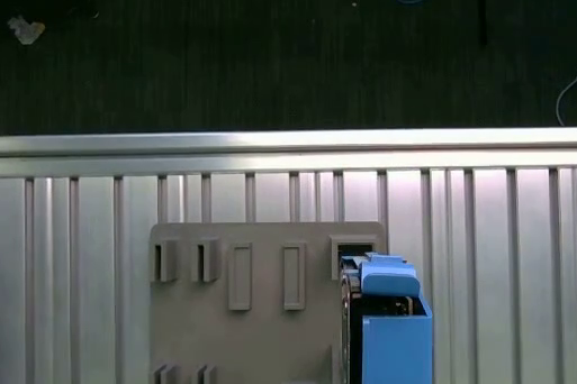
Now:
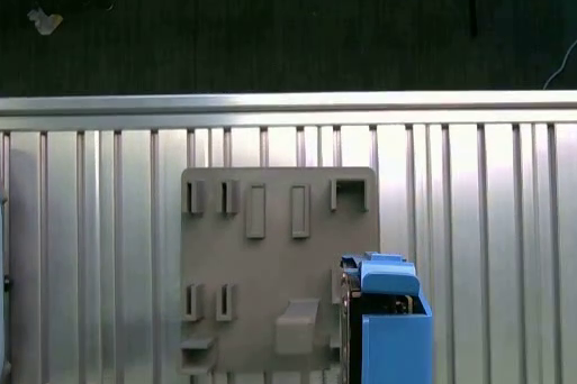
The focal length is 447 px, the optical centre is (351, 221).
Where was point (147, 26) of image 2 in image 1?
[135, 35]
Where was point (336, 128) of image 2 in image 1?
[338, 174]
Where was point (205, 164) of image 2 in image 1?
[179, 218]
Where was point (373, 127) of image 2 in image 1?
[382, 172]
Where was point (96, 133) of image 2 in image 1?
[48, 180]
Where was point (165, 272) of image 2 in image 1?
[132, 349]
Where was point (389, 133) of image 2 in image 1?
[401, 179]
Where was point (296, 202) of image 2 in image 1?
[289, 266]
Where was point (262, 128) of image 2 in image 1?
[248, 174]
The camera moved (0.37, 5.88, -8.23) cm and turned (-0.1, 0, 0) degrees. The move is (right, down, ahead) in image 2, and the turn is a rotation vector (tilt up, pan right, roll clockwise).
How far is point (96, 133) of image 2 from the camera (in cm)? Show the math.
In image 1: (48, 180)
Lens distortion: small
Without the rotation = (48, 180) rotated by (0.1, 0, 0) degrees = (48, 179)
Disparity in x = 48 - 96 = -48 px
Pixels from centre = 48 - 351 = -303 px
Depth = (focal length * move right - pixels from centre * move ahead) / disparity = (447 * 0.37 - (-303) * (-8.23)) / (-48) = (165.39 - 2493.69) / (-48) = -2328.3 / (-48) = 48.5 cm
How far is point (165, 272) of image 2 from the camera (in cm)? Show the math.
In image 1: (132, 349)
Lens distortion: small
Without the rotation = (132, 349) rotated by (0.1, 0, 0) degrees = (132, 348)
Disparity in y = 348 - 272 = 76 px
Pixels from centre = 348 - 221 = 127 px
Depth = (focal length * move down - pixels from centre * move ahead) / disparity = (447 * 5.88 - 127 * (-8.23)) / 76 = (2628.36 - (-1045.21)) / 76 = 3673.57 / 76 = 48.3 cm
